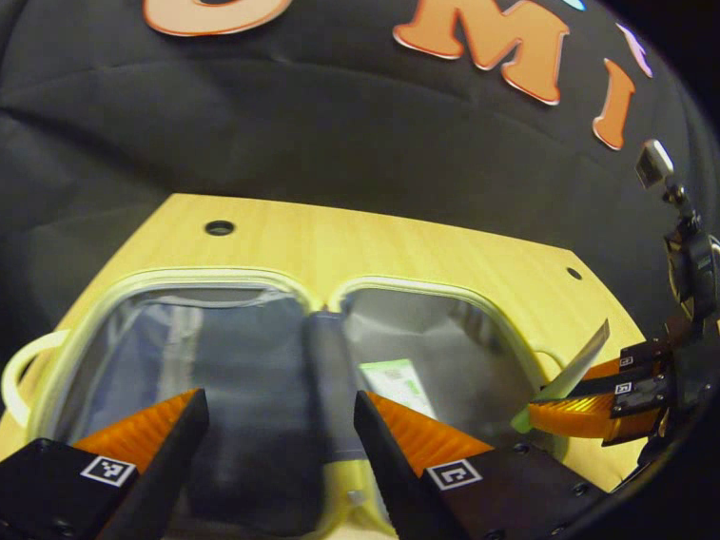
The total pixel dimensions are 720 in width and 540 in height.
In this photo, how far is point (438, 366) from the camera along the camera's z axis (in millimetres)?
333

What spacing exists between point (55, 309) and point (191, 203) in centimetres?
49.7

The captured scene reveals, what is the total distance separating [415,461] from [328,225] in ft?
1.73

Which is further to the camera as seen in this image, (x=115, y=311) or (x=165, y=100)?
(x=165, y=100)

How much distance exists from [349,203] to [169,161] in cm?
38.7

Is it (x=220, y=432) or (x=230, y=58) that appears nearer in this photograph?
(x=220, y=432)

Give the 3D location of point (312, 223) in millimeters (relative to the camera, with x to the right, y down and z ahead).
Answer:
(-88, -99, 565)

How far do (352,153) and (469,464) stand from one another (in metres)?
0.56

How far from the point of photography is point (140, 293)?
0.25 meters

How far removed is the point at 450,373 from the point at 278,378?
19.9 cm

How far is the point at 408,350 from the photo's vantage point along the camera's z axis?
0.35 m

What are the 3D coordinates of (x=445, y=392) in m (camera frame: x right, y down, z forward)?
(0.102, 0.150, 0.305)

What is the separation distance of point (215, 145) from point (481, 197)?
56.6 centimetres

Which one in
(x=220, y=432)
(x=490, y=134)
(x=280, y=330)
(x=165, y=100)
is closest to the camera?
(x=220, y=432)

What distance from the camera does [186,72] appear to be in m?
0.35

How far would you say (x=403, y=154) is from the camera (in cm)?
54.1

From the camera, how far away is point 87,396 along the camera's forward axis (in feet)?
0.52

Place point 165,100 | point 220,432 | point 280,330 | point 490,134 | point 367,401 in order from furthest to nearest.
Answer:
point 490,134
point 165,100
point 280,330
point 220,432
point 367,401

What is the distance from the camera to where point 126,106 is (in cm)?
35.8

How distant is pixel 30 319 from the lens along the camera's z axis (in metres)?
0.41

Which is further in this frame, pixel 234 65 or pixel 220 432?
pixel 234 65

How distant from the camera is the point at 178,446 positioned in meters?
0.08

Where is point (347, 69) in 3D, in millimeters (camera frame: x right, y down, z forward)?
(4, -373, 404)
